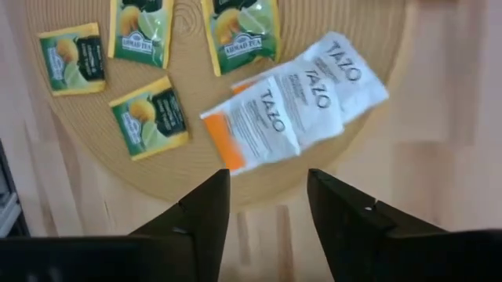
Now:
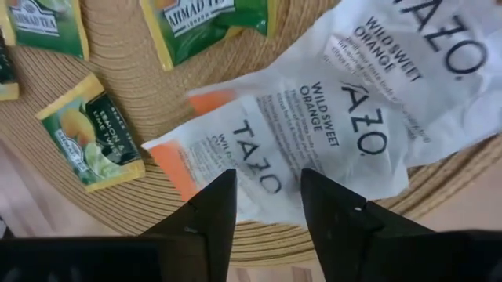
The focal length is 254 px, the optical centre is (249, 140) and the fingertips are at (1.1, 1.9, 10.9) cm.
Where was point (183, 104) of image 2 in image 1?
[222, 95]
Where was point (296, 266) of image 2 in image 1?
[279, 205]
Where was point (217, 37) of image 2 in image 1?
[249, 61]
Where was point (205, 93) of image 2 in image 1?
[240, 84]
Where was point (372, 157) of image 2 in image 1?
[323, 110]
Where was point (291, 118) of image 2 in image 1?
[287, 89]
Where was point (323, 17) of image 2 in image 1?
[299, 56]
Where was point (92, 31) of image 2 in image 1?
[172, 54]
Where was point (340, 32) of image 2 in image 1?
[306, 61]
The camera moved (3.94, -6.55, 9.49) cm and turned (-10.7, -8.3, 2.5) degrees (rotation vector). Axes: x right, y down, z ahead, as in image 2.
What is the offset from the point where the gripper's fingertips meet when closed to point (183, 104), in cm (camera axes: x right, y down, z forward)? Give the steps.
Match in image 1: (222, 95)
Lens distortion: small
Without the rotation = (222, 95) rotated by (10.7, 8.3, -2.5) degrees = (255, 45)
Shift in x = 255 - 183 = 72 px
Pixels from centre = 255 - 249 = 6 px
Depth = (focal length * move right - pixels from centre * move ahead) / shift = (254 * 3.94 - 6 * 9.49) / 72 = (1000.76 - 56.94) / 72 = 943.82 / 72 = 13.1 cm
Right of the camera = (x - centre x) * depth / focal length = (183 - 249) * 13.1 / 254 = -3.4 cm
Down from the camera = (y - centre y) * depth / focal length = (104 - 140) * 13.1 / 254 = -1.9 cm
Offset = (right, down, depth) - fingertips = (-3.4, -1.9, 13.1) - (1.1, 1.9, 10.9) = (-4.5, -3.8, 2.2) cm
Between the fingers? no
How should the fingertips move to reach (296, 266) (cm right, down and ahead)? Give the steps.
Match in image 1: (279, 205)
Lens distortion: small
Without the rotation = (279, 205) rotated by (10.7, 8.3, -2.5) degrees = (318, 155)
Shift in y = 155 - 266 = -111 px
Pixels from centre = 155 - 140 = 15 px
Depth = (focal length * move down - pixels from centre * move ahead) / shift = (254 * (-6.55) - 15 * 9.49) / (-111) = (-1663.7 - 142.35) / (-111) = -1806.05 / (-111) = 16.3 cm
Right of the camera = (x - centre x) * depth / focal length = (296 - 249) * 16.3 / 254 = 3.0 cm
Down from the camera = (y - centre y) * depth / focal length = (266 - 140) * 16.3 / 254 = 8.1 cm
Offset = (right, down, depth) - fingertips = (3.0, 8.1, 16.3) - (1.1, 1.9, 10.9) = (1.9, 6.2, 5.4) cm
Between the fingers? no
